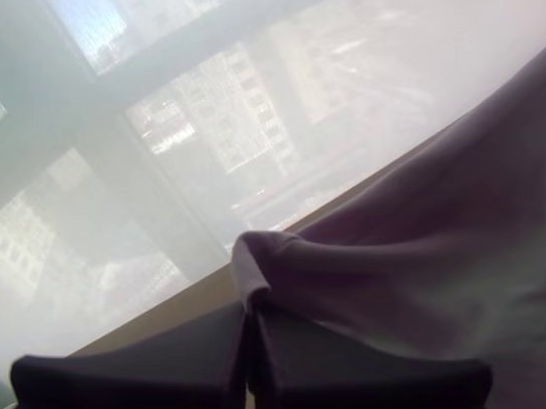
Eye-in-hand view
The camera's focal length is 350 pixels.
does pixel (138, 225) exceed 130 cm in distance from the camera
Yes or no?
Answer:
no
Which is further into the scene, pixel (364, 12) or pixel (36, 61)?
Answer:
pixel (364, 12)
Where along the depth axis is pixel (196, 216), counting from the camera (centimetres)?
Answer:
55.6 cm
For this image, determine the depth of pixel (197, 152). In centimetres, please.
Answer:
50.6 cm
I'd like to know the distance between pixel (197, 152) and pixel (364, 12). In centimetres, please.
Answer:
34.7 cm
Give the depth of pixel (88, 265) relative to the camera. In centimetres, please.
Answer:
51.9 cm
